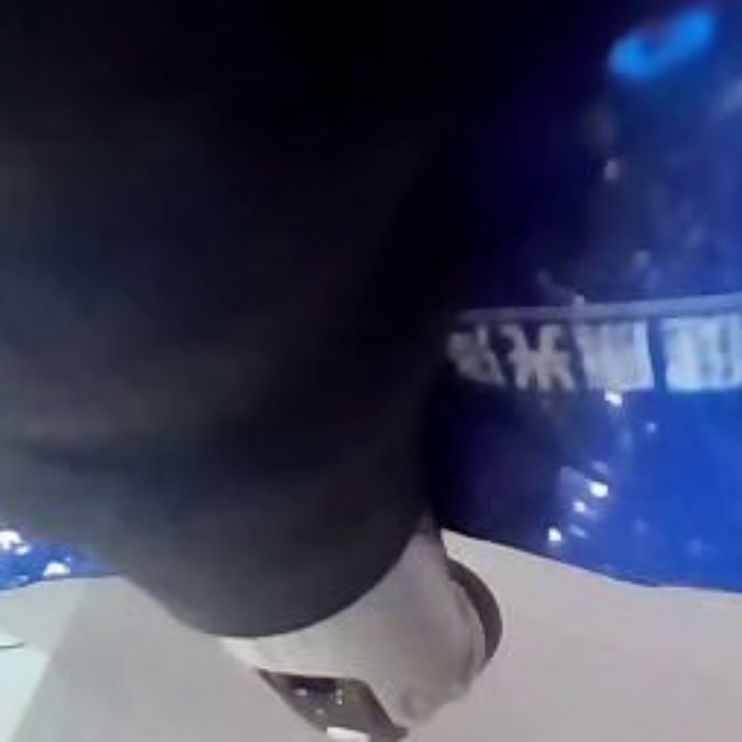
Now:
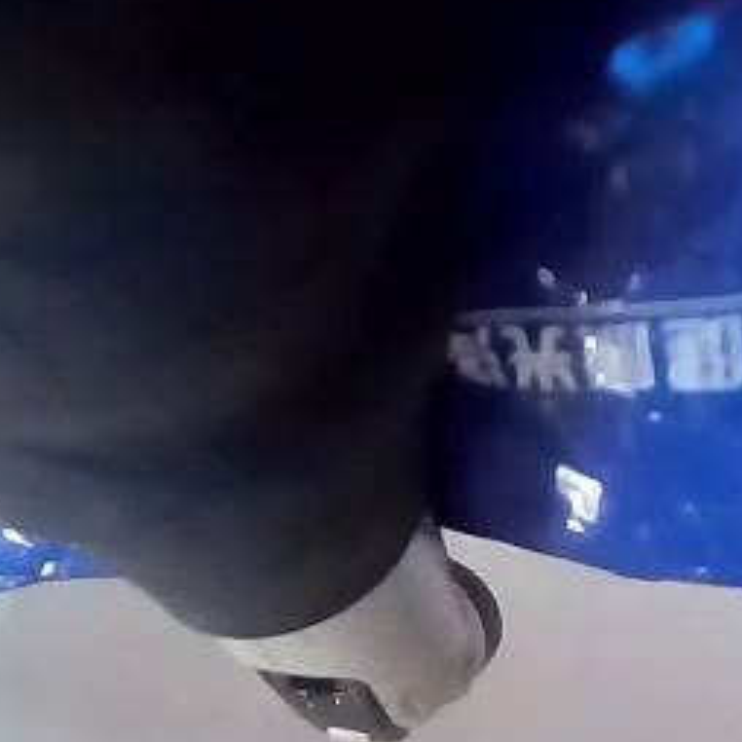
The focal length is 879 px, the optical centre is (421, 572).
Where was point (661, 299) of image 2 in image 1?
moved
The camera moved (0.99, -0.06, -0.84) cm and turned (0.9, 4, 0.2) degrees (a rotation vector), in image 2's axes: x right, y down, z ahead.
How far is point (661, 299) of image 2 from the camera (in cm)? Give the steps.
Match in image 1: it moved, so can't triangulate
Depth ≈ 8.3 cm
